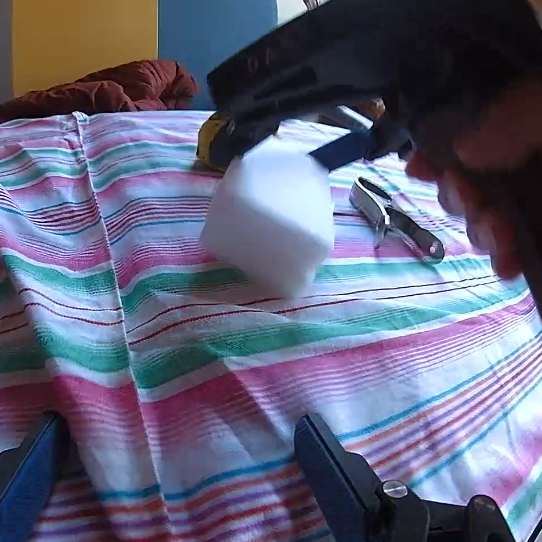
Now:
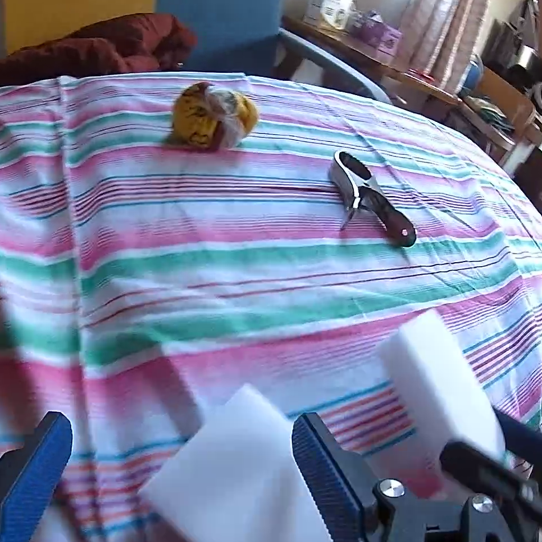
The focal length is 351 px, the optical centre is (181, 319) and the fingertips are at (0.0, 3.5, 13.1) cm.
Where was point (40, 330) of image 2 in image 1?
[78, 342]
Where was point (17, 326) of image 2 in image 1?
[51, 336]
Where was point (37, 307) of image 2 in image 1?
[72, 318]
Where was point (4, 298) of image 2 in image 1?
[34, 305]
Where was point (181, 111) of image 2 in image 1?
[205, 140]
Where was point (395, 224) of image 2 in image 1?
[423, 243]
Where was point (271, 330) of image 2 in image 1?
[333, 341]
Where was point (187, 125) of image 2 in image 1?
[212, 153]
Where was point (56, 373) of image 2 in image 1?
[101, 390]
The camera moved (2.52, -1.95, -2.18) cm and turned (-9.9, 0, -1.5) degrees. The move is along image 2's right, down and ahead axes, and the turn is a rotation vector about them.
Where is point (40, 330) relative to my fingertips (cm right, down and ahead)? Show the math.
Same point in image 1: (78, 342)
Lens distortion: small
With the camera's turn undone = (78, 342) rotated by (9.9, 0, 1.5) degrees = (78, 278)
Shift in y = 278 - 330 = -52 px
Pixels from centre = 278 - 319 = -41 px
Depth = (focal length * move down - pixels from centre * move ahead) / shift = (351 * (-1.95) - (-41) * (-2.18)) / (-52) = (-684.45 - 89.38) / (-52) = -773.83 / (-52) = 14.9 cm
Right of the camera ~ -6.3 cm
Down from the camera ~ 0.5 cm
From the fingertips = (right, down, depth) - fingertips = (-6.3, 0.5, 14.9) - (0.0, 3.5, 13.1) = (-6.3, -3.0, 1.8) cm
Between the fingers? no
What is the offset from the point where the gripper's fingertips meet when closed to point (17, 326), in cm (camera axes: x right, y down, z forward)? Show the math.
Same point in image 1: (51, 336)
Lens distortion: significant, but it mostly cancels in the depth
With the camera's turn undone = (51, 336) rotated by (9.9, 0, 1.5) degrees = (50, 272)
Shift in y = 272 - 326 = -54 px
Pixels from centre = 272 - 319 = -47 px
Depth = (focal length * move down - pixels from centre * move ahead) / shift = (351 * (-1.95) - (-47) * (-2.18)) / (-54) = (-684.45 - 102.46) / (-54) = -786.91 / (-54) = 14.6 cm
Right of the camera ~ -7.4 cm
Down from the camera ~ 0.3 cm
From the fingertips = (right, down, depth) - fingertips = (-7.4, 0.3, 14.6) - (0.0, 3.5, 13.1) = (-7.4, -3.2, 1.5) cm
Between the fingers? no
